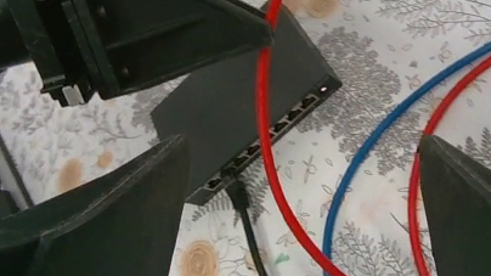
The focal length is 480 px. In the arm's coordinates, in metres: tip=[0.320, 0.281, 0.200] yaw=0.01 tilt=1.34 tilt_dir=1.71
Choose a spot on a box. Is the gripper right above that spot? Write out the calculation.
Box: pixel (237, 107)
Going straight down, the gripper lands at: (457, 224)
Error right in the picture ~ -0.156 m
Error up in the picture ~ 0.100 m
Picture right, in the arm's axes = (cos(yaw), sin(yaw)) = (cos(0.01), sin(0.01)) = (1.000, 0.010)
Picture up, in the arm's axes = (-sin(yaw), cos(yaw)) = (-0.010, 1.000)
Move = error right * picture right + error up * picture up = -0.156 * (1.000, 0.010) + 0.100 * (-0.010, 1.000) = (-0.157, 0.098) m
Target = tip + move = (0.320, 0.281) + (-0.157, 0.098) = (0.163, 0.379) m
Length of the move = sqrt((-0.157)**2 + 0.098**2) = 0.185 m
Lined up (within 0.02 m)? 0.185 >= 0.02, so no
